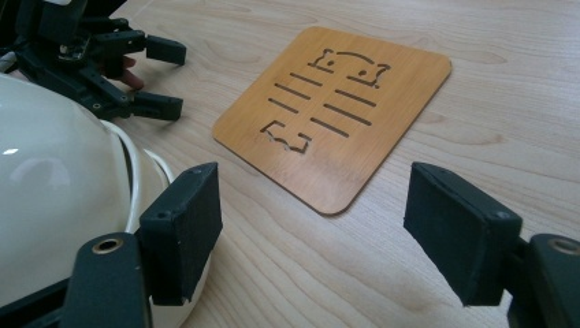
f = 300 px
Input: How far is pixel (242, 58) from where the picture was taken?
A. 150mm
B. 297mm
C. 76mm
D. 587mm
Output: B. 297mm
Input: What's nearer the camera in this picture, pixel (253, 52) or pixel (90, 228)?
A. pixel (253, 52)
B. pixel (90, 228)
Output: B. pixel (90, 228)
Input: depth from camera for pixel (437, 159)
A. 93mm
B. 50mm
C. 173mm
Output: C. 173mm
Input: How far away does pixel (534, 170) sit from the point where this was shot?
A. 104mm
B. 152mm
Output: B. 152mm
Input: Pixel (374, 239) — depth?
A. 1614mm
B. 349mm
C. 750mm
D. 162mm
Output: D. 162mm
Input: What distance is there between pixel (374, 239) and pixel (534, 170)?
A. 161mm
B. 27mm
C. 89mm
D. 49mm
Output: C. 89mm
